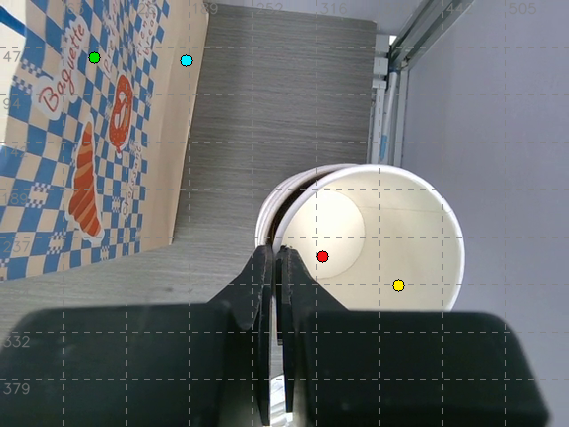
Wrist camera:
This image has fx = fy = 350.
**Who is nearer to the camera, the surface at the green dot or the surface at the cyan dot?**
the surface at the green dot

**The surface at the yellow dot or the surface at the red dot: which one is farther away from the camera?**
the surface at the red dot

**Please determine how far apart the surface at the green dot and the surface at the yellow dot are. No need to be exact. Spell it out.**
twenty-one centimetres

